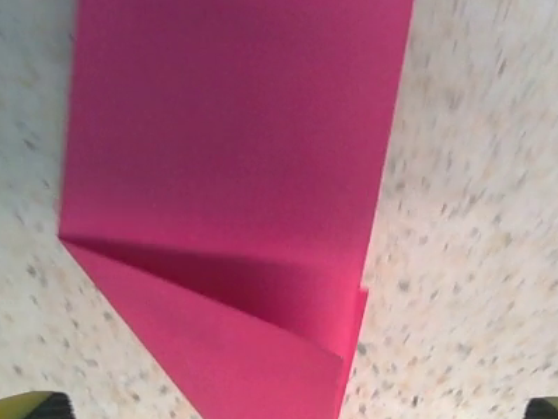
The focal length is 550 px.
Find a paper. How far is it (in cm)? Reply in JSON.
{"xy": [241, 42], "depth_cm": 17.4}
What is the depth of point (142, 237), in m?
0.17
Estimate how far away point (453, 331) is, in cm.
19.9
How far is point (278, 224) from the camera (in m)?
0.18
